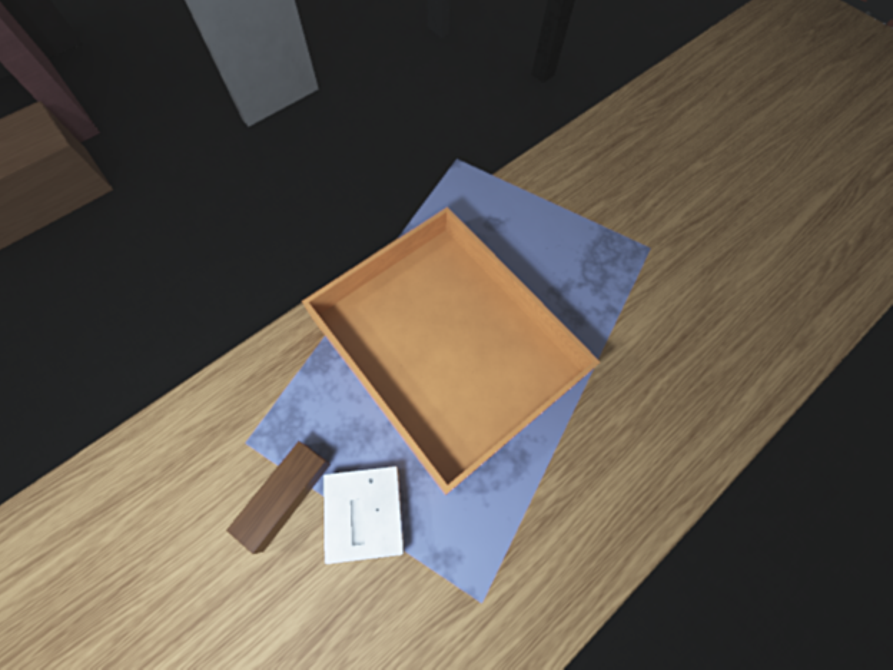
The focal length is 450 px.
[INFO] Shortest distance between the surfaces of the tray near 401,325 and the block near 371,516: 2.7 cm
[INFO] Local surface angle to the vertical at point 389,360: 90°
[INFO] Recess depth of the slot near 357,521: 0.7 cm
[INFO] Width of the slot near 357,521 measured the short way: 1.4 cm
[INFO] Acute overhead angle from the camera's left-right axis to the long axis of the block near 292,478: 55°
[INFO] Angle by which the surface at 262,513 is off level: 0°
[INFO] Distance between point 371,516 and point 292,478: 9.9 cm
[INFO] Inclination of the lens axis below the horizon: 68°
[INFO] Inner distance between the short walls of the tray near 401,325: 28.5 cm
